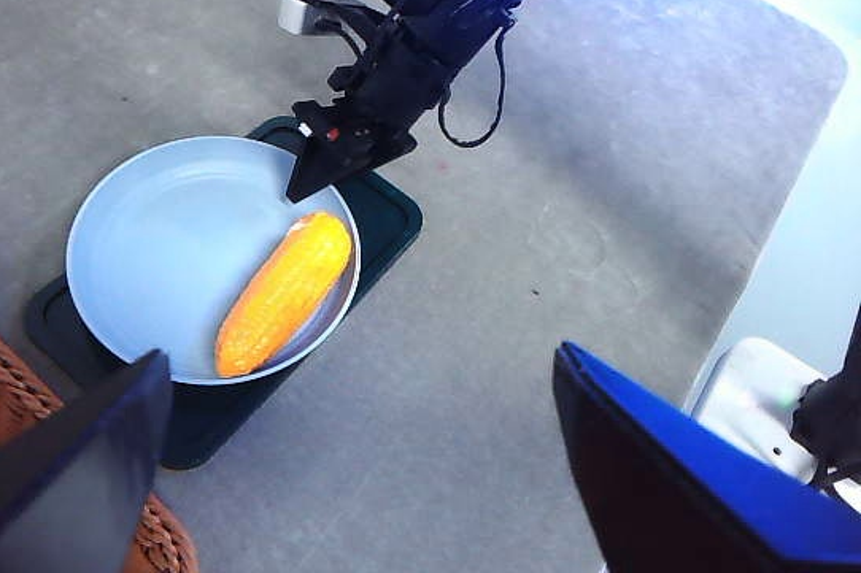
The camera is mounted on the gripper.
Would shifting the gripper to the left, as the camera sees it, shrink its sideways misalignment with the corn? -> yes
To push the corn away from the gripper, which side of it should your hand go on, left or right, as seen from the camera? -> right
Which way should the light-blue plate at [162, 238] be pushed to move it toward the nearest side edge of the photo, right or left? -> left
